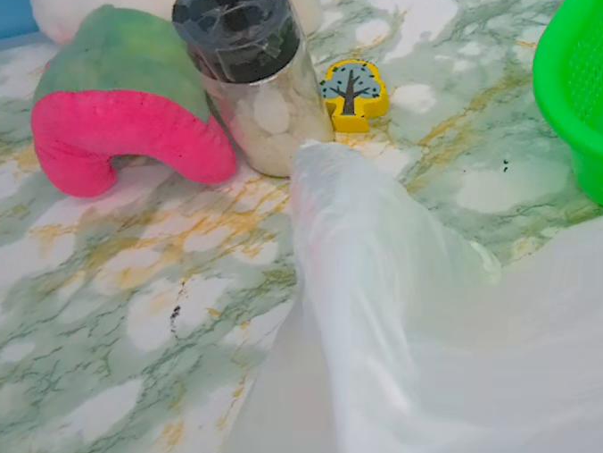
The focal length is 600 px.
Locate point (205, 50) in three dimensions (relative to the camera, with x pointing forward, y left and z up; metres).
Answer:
(0.386, 0.045, 0.090)

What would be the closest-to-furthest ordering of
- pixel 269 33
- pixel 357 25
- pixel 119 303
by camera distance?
1. pixel 269 33
2. pixel 119 303
3. pixel 357 25

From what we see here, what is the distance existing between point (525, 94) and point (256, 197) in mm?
213

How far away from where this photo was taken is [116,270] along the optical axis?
45.8cm

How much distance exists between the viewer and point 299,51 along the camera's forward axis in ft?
1.321

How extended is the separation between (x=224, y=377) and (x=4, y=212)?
7.56 inches

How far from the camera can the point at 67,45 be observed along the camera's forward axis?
463mm

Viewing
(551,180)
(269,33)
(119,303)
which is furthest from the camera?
(119,303)

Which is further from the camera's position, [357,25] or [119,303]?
[357,25]

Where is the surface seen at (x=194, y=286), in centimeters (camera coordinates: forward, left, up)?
(43.8, 6.1, -3.7)

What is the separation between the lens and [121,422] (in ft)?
1.322

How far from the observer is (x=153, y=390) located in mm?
408

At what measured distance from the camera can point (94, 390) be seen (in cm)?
41.7

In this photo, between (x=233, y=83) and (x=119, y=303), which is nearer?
(x=233, y=83)

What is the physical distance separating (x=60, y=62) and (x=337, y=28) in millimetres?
193

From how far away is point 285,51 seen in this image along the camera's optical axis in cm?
39.2

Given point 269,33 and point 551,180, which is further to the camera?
point 551,180

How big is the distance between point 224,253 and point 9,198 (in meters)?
0.148

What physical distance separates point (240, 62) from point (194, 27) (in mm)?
29

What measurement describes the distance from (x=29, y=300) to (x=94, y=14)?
17.1 cm

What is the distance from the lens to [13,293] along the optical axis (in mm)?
466

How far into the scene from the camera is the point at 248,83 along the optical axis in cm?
39.7

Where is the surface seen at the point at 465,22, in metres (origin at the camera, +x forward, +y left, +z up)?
(0.511, -0.135, 0.163)
